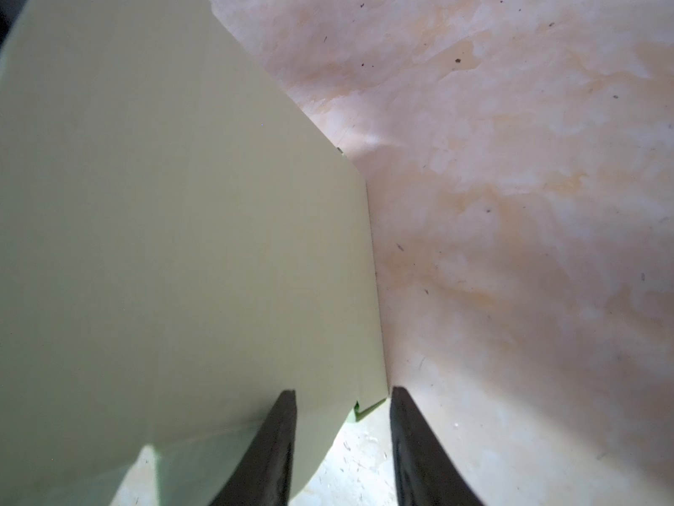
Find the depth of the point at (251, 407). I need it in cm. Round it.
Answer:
9 cm
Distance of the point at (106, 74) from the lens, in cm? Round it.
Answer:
7 cm
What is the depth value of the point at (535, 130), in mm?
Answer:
166 mm
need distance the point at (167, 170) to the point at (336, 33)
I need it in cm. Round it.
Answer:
30 cm
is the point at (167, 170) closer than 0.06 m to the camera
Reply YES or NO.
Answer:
NO
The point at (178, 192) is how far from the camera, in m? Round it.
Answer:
0.09 m
